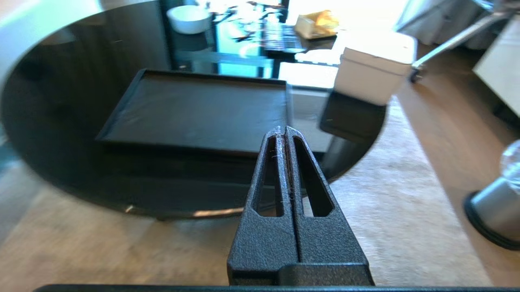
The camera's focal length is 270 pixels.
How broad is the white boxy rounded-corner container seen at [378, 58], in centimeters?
14 centimeters
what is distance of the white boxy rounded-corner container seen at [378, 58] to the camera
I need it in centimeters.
55 centimeters
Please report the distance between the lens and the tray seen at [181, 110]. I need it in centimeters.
55 centimeters
